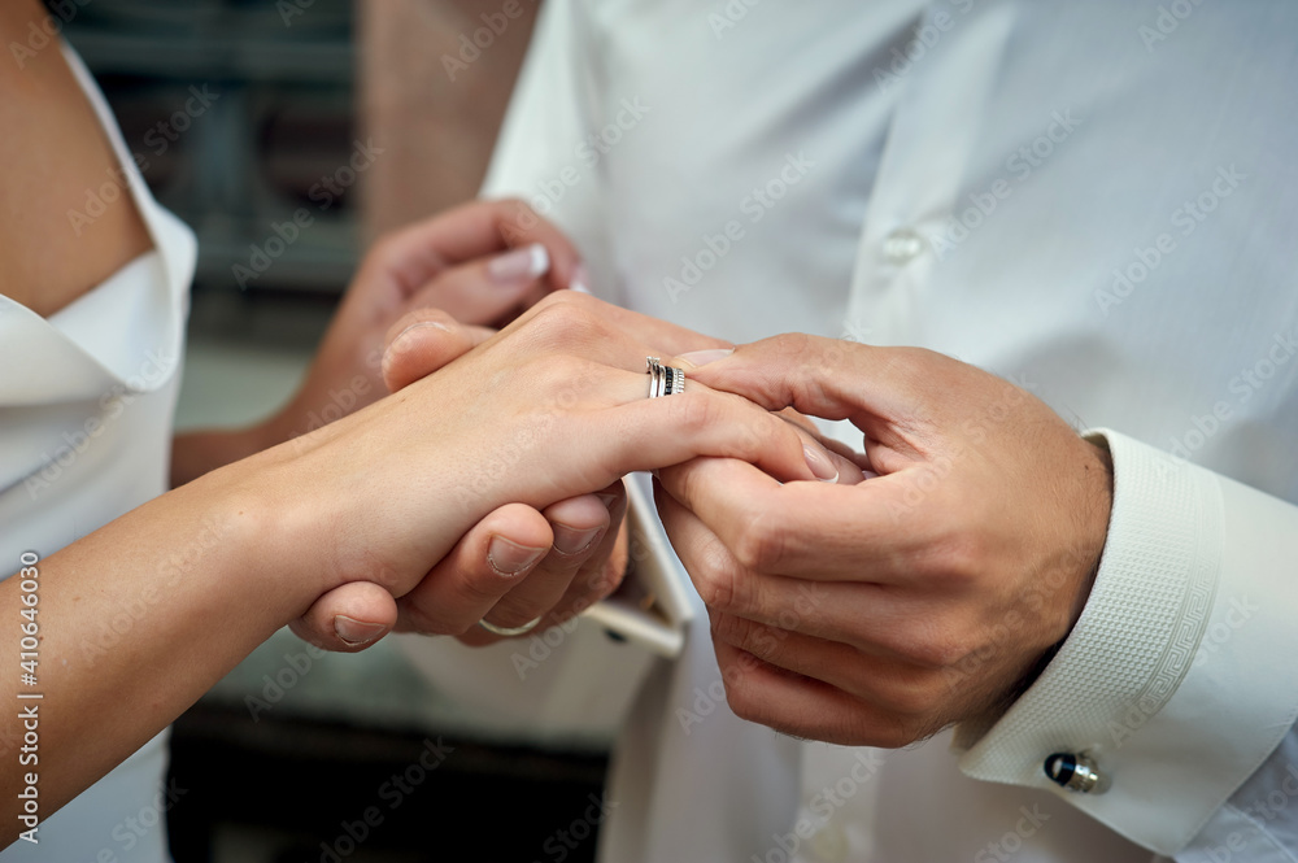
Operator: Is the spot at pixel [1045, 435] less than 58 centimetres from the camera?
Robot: yes
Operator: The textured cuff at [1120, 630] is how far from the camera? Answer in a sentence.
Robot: The textured cuff at [1120, 630] has a depth from the camera of 31 centimetres.
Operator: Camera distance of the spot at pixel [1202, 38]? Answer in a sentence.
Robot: The depth of the spot at pixel [1202, 38] is 34 centimetres.
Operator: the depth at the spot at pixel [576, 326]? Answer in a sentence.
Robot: The camera is separated from the spot at pixel [576, 326] by 36 centimetres.
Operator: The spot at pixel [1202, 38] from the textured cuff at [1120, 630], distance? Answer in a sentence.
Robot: The distance of the spot at pixel [1202, 38] from the textured cuff at [1120, 630] is about 18 centimetres.
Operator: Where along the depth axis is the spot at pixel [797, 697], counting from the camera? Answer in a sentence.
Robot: Measured from the camera, the spot at pixel [797, 697] is 32 centimetres away.
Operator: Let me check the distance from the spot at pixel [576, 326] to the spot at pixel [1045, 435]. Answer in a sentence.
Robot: In the real scene, the spot at pixel [576, 326] and the spot at pixel [1045, 435] are separated by 14 centimetres, point to point.
